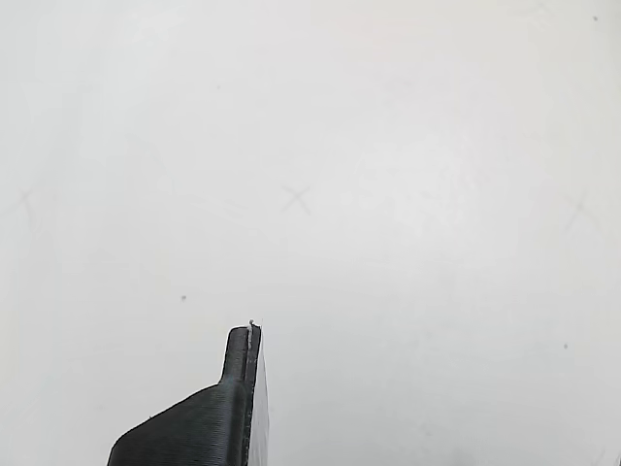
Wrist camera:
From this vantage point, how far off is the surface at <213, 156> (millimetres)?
327 millimetres

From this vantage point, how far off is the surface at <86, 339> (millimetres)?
279 millimetres

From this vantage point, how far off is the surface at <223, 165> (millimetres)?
326 millimetres

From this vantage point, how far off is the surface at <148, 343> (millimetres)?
284 millimetres

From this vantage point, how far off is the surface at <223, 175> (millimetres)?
324 millimetres

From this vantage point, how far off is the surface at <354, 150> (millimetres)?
336 millimetres

